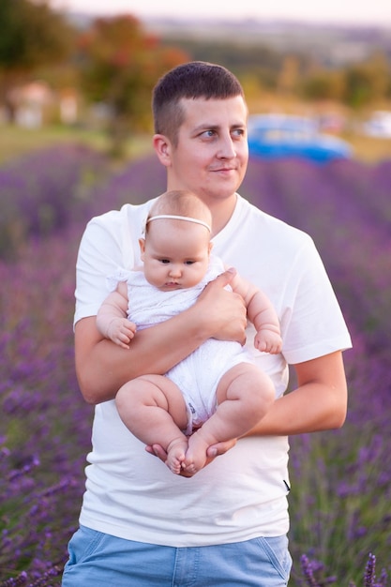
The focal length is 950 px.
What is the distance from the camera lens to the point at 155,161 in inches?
503

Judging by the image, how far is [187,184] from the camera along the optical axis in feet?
7.29

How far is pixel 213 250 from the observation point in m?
2.23

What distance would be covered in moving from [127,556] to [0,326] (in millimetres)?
2307

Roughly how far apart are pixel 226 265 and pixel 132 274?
0.22 meters

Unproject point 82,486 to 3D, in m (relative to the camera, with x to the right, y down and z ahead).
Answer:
(-0.41, 0.70, 3.44)

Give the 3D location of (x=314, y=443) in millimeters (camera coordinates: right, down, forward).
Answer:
(460, 578, 3684)

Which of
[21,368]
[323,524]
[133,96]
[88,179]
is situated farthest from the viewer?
[133,96]

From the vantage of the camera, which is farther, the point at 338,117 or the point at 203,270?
the point at 338,117

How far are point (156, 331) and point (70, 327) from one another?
255cm

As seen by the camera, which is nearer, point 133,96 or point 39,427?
point 39,427

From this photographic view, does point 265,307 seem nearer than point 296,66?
Yes

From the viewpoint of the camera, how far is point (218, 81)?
221cm

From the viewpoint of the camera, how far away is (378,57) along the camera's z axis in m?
75.0

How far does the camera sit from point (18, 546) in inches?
108

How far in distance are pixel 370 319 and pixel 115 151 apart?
1751 cm

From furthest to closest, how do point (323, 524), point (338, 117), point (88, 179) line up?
point (338, 117), point (88, 179), point (323, 524)

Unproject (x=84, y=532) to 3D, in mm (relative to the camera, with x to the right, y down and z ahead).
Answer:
(-250, 540, 2158)

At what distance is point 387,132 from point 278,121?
23839 millimetres

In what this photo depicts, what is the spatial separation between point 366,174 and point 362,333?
25.4 feet

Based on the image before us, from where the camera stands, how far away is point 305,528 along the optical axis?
121 inches

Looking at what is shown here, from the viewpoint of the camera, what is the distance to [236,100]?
2.23 meters

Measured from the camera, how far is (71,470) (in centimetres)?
344
